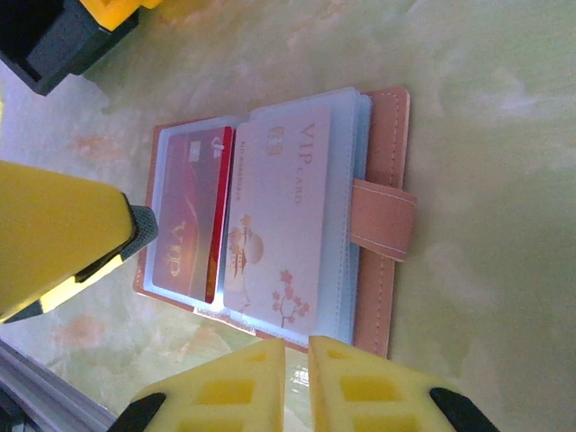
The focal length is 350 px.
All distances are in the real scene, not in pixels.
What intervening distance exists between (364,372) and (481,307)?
0.186ft

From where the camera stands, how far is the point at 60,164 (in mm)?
327

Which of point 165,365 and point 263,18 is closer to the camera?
point 263,18

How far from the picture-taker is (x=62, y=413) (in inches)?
11.37

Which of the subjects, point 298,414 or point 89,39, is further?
point 89,39

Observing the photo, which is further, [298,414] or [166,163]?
[166,163]

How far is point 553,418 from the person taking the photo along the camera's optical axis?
0.10 metres

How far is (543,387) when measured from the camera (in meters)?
0.10

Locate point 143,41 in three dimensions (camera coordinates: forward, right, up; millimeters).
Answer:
(251, -106, 126)

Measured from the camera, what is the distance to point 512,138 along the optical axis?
0.11 metres

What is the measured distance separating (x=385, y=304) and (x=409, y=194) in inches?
1.53

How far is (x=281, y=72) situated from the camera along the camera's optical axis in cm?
16.6

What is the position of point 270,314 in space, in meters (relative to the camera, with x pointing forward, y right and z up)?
(0.140, -0.008, -0.039)

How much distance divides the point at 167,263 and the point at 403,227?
5.16 inches

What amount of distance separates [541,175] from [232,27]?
0.546ft

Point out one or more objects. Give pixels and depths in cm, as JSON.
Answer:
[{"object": "red card", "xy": [184, 217], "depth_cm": 18.4}, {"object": "white VIP card", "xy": [274, 226], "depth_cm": 14.2}]

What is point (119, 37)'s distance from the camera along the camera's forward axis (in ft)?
0.88

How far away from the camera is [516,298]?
0.10 m
